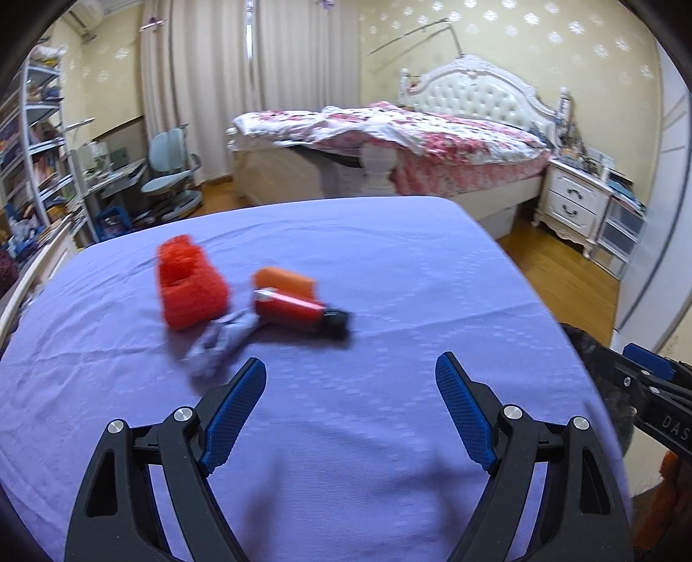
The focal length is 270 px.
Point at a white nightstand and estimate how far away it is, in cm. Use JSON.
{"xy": [568, 209], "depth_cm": 130.3}
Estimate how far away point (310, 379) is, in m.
0.161
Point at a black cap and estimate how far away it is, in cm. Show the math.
Position in the image: (335, 320)
Edge pixels: (321, 320), (348, 328)
Size in pixels = sqrt((348 - 321)**2 + (328 - 320)**2) = 28 px
Actual size ~ 1.9 cm
Depth = focal length * actual size / size in pixels = 270 * 1.9 / 28 = 18.3 cm
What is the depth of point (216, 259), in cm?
27.3
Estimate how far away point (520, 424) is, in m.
0.063
